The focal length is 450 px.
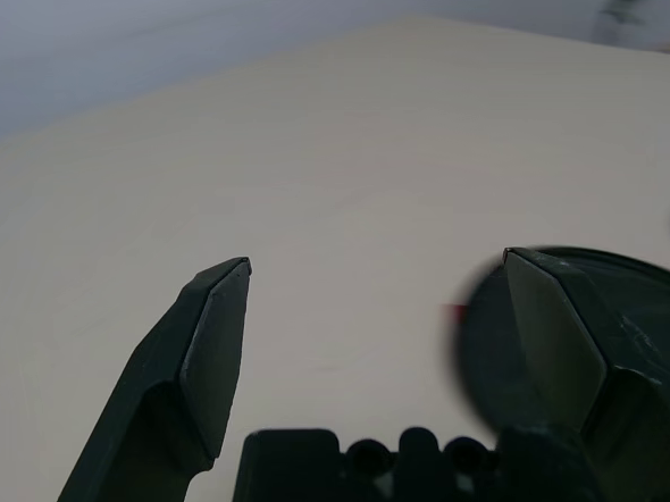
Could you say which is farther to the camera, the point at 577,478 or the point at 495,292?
the point at 495,292

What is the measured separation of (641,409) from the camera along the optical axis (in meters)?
0.07

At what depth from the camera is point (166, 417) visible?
80 mm

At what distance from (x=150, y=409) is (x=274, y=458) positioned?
0.03m

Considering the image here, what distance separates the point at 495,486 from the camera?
58mm

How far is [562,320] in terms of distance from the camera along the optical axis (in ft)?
0.30

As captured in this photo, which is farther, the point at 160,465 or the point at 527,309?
the point at 527,309

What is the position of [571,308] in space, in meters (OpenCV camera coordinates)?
(0.047, 0.011, 0.088)

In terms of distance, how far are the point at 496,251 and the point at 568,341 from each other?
0.34 metres

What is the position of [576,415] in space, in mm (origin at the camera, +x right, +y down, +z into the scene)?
(46, 31, 83)

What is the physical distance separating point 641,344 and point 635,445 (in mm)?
17

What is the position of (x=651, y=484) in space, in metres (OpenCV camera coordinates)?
(0.050, 0.037, 0.069)

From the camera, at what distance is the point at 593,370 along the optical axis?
78 mm

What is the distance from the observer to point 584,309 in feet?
0.28

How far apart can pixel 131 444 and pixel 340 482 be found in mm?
34

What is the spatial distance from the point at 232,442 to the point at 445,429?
0.432 feet

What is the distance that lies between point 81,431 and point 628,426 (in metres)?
0.32

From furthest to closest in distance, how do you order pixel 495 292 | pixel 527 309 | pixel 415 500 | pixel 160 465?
pixel 495 292
pixel 527 309
pixel 160 465
pixel 415 500

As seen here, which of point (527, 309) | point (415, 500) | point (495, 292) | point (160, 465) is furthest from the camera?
point (495, 292)

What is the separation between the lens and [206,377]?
9.0cm

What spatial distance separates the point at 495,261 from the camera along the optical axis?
15.57 inches

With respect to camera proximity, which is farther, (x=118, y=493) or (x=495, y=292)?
(x=495, y=292)

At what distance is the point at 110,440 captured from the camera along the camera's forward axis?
0.07m
